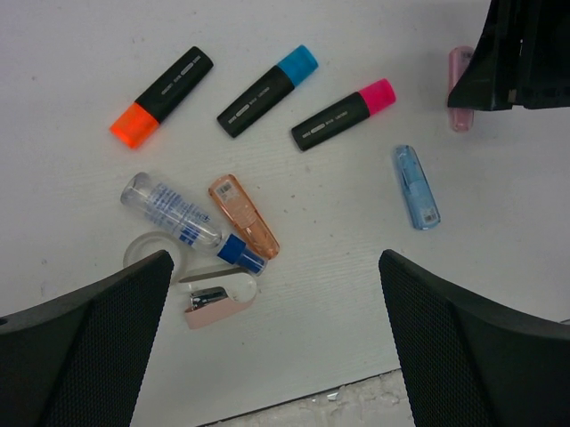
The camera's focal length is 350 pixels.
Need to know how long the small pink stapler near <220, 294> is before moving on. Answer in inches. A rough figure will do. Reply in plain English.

Based on the photo, the length of the small pink stapler near <220, 294> is estimated at 2 in.

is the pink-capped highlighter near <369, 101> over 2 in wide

no

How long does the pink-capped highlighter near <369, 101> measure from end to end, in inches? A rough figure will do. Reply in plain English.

The true length of the pink-capped highlighter near <369, 101>, not its pixel size, is 4 in.

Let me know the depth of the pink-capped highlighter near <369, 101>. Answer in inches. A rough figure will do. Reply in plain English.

The depth at the pink-capped highlighter near <369, 101> is 13 in.

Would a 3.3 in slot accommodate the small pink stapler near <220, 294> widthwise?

yes

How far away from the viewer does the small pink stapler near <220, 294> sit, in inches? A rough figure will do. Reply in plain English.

Seen from the camera, the small pink stapler near <220, 294> lies at a depth of 11 in.

